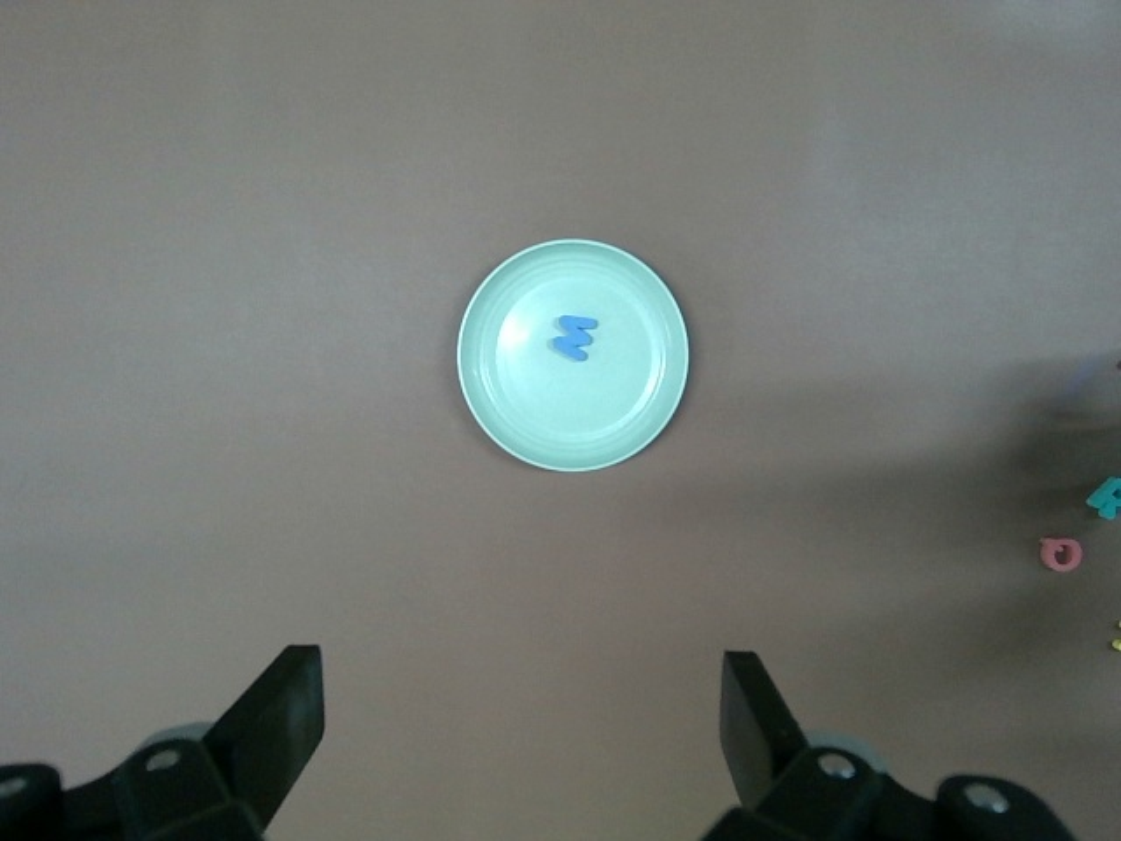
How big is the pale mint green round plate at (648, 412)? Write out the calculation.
Physical span ≈ 20.1 cm
Opposite edges: (456, 356), (689, 356)
Span in the image = 689 - 456 = 233 px
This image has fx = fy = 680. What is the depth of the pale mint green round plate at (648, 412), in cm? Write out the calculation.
Distance from the camera = focal length * physical span / span in the image = 680 * 20.1 / 233 = 58.7 cm
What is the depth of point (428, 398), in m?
0.616
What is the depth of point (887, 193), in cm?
59.2
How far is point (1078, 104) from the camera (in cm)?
58.3
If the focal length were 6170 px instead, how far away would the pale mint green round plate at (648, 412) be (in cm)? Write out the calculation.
Distance from the camera = focal length * physical span / span in the image = 6170 * 20.1 / 233 = 532.3 cm
